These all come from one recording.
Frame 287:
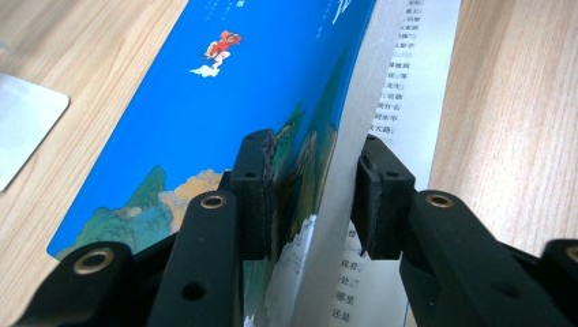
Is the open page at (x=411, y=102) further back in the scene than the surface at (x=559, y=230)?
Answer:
Yes.
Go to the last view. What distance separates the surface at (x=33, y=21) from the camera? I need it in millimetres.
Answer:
297mm.
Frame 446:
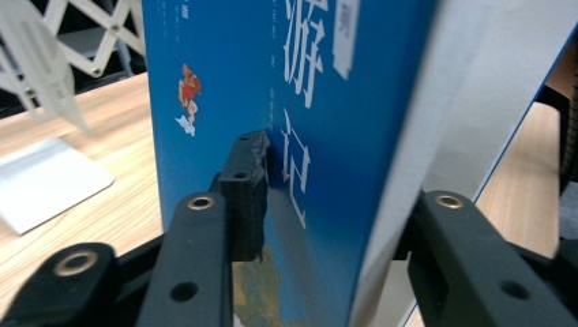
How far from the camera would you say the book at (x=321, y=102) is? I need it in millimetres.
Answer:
75mm.
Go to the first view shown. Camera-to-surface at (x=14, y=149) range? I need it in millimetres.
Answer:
224mm.
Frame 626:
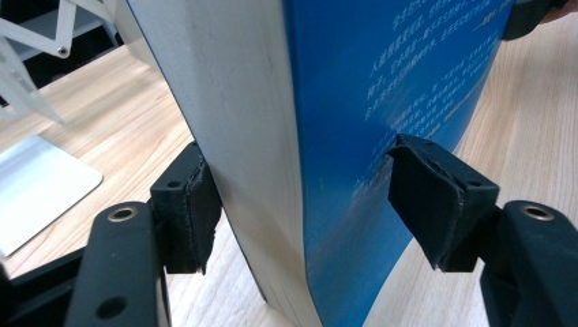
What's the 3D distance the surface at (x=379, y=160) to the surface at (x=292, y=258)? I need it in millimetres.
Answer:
39mm.
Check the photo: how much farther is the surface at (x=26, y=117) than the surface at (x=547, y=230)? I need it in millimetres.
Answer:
277mm.
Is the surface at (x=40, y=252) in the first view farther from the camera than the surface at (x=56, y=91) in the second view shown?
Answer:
No.
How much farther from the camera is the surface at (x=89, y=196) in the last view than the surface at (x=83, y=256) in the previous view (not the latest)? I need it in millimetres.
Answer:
182mm.
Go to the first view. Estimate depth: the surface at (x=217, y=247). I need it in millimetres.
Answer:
59mm.
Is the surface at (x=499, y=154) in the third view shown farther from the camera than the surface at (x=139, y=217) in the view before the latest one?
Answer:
No.
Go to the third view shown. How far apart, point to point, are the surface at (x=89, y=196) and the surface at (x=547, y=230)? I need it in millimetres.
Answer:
283mm.
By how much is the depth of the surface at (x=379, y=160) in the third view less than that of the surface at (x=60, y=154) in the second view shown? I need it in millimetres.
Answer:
232mm.
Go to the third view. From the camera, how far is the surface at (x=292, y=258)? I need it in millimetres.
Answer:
87mm.
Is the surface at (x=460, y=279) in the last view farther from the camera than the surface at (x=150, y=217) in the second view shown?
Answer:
No.
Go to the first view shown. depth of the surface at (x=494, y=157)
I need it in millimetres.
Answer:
140mm.
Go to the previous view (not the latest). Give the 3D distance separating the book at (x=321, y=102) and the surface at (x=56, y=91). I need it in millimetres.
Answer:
342mm.
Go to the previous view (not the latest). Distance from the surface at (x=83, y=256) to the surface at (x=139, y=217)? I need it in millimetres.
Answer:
219mm.
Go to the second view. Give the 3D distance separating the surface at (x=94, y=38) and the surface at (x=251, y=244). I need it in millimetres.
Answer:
2078mm.
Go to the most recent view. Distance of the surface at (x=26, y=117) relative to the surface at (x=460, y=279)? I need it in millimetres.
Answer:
450mm.
